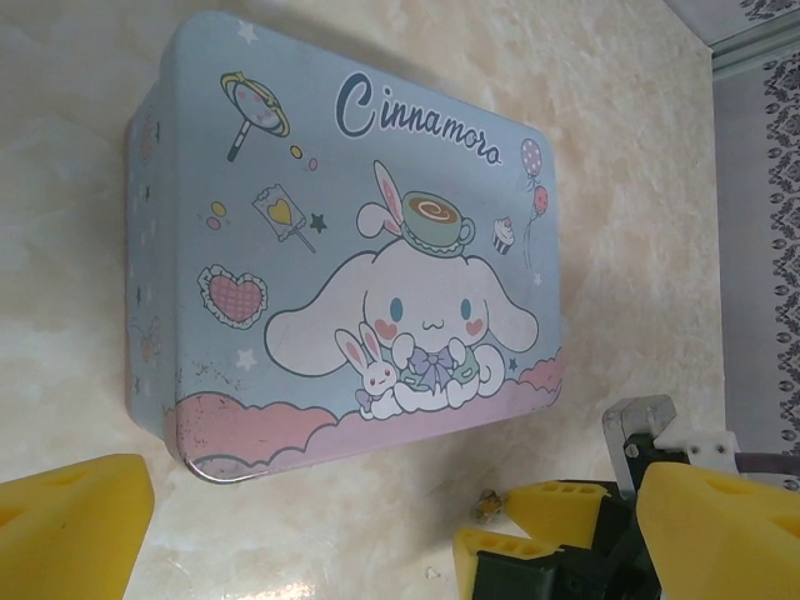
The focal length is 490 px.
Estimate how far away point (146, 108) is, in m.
0.158
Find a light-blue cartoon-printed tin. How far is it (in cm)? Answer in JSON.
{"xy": [343, 293], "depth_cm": 15.6}
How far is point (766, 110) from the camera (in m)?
0.637
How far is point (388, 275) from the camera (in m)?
0.167
